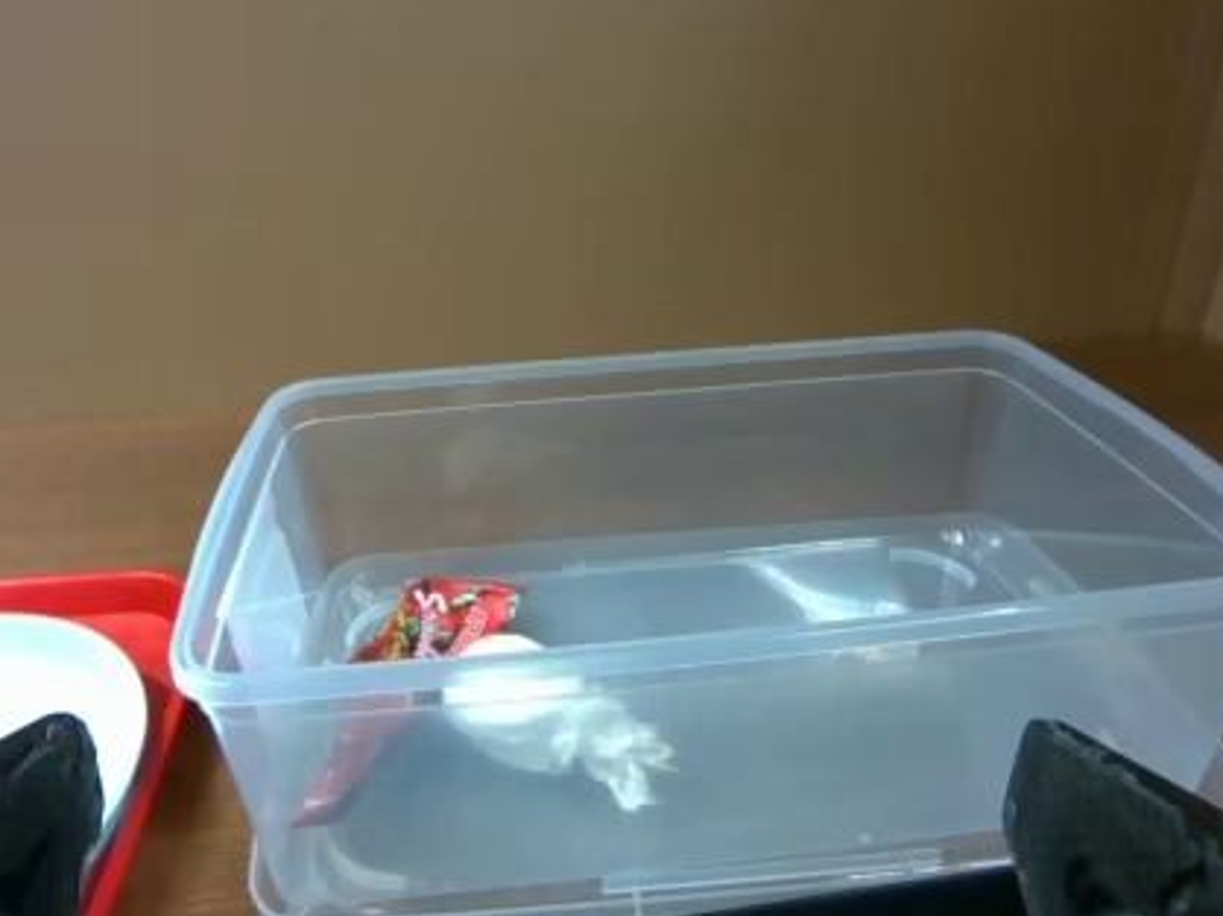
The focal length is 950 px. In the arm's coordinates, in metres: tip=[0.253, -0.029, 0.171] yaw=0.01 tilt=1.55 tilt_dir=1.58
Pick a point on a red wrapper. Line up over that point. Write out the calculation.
Red wrapper: at (454, 610)
Where the gripper would land: below the image
Offset right in the image: about -0.048 m
Offset up in the image: about 0.245 m
Image right, in the arm's axes = (cos(yaw), sin(yaw)) = (cos(0.01), sin(0.01)) = (1.000, 0.010)
Image up, in the arm's axes = (-sin(yaw), cos(yaw)) = (-0.010, 1.000)
Move = offset right * image right + offset up * image up = -0.048 * (1.000, 0.010) + 0.245 * (-0.010, 1.000) = (-0.050, 0.245) m
New position = tip + move = (0.253, -0.029) + (-0.050, 0.245) = (0.203, 0.216) m
Distance to move = sqrt((-0.050)^2 + 0.245^2) = 0.250 m
Lined up before the move (within 0.02 m)? 0.250 >= 0.02, so no
